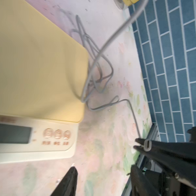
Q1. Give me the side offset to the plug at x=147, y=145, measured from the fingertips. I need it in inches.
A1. right by 1.9

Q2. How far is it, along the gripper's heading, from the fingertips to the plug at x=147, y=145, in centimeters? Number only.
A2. 2.8

